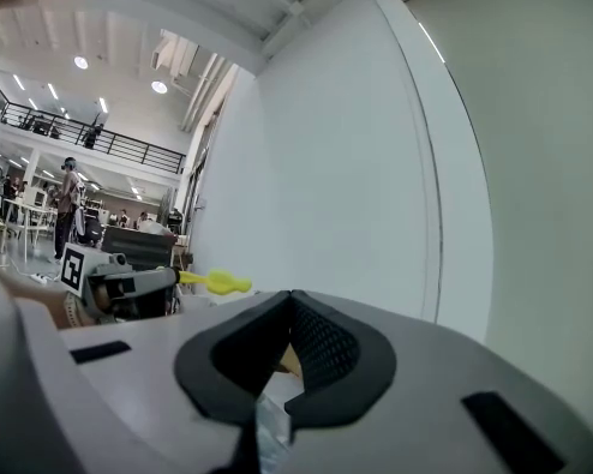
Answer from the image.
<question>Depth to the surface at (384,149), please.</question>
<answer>Its depth is about 0.418 meters.</answer>
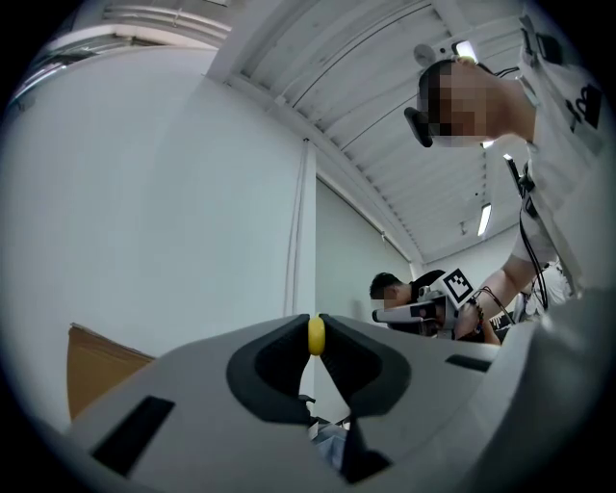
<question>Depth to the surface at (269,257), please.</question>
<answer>Its depth is about 0.539 meters.</answer>
